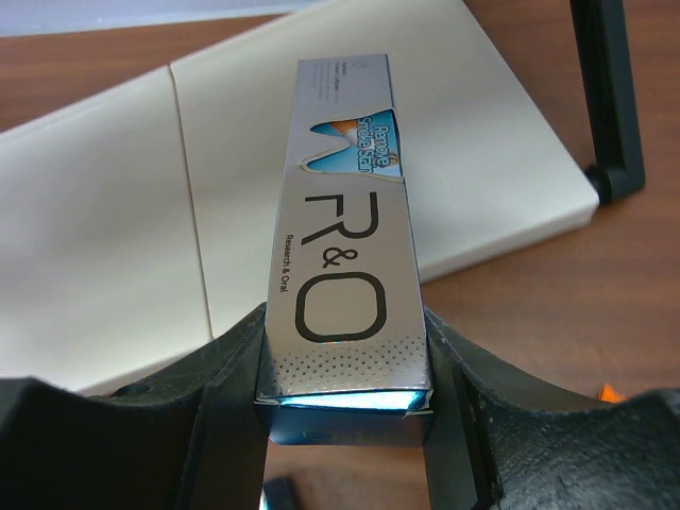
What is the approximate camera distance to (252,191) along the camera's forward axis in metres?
0.275

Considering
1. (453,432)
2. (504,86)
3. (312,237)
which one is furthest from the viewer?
(504,86)

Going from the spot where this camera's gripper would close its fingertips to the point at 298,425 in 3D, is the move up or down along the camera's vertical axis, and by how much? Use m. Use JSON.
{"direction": "down", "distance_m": 0.026}

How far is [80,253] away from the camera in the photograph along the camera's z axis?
28.4 cm

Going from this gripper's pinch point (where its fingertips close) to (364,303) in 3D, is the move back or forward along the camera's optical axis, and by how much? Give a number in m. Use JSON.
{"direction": "back", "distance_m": 0.029}

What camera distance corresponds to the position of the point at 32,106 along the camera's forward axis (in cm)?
39.8

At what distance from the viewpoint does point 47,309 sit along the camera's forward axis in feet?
0.888

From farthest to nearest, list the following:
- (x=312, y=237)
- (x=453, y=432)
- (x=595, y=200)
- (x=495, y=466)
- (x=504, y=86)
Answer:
(x=504, y=86)
(x=595, y=200)
(x=312, y=237)
(x=453, y=432)
(x=495, y=466)

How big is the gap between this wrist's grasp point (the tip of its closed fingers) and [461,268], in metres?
0.122

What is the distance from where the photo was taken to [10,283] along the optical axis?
28.6 cm

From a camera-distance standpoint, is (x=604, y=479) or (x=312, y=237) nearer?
(x=604, y=479)

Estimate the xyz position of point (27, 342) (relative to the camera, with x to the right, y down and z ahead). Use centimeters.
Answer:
(-20.5, 5.2, 26.3)

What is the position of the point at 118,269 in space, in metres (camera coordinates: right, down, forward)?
(-0.151, 0.005, 0.272)

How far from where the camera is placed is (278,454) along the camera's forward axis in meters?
0.232

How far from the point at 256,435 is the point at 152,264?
0.653 ft

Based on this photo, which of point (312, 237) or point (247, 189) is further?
point (247, 189)

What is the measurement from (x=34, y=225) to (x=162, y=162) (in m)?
0.105

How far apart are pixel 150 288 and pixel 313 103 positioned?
158mm

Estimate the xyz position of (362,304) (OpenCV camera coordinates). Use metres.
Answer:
(0.004, 0.012, 0.120)

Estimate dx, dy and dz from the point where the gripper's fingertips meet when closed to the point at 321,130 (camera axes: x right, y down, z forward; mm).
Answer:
(-10, -73, 26)

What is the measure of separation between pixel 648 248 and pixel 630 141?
2.40 inches

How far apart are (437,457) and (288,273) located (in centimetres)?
6.6

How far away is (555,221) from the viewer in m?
0.226

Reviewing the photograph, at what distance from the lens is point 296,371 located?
0.108 m

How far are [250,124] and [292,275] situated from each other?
0.671 ft

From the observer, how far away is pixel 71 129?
0.332m

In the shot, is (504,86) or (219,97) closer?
(504,86)
